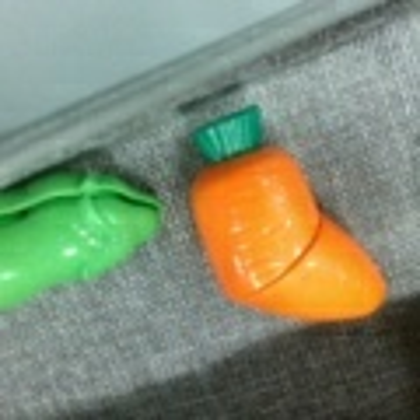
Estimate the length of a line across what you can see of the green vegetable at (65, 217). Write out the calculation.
Real span ≈ 3.0 cm
Edges: (51, 176), (88, 278)
Span in the image = sqrt((88 - 51)^2 + (278 - 176)^2) = 109 px
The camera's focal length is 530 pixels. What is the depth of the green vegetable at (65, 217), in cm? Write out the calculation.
Distance from the camera = focal length * real span / span in the image = 530 * 3.0 / 109 = 14.6 cm
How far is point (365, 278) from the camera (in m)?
0.152
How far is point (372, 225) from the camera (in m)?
0.173
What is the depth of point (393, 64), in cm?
16.1
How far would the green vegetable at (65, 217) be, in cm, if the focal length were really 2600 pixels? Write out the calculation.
Distance from the camera = focal length * real span / span in the image = 2600 * 3.0 / 109 = 71.6 cm
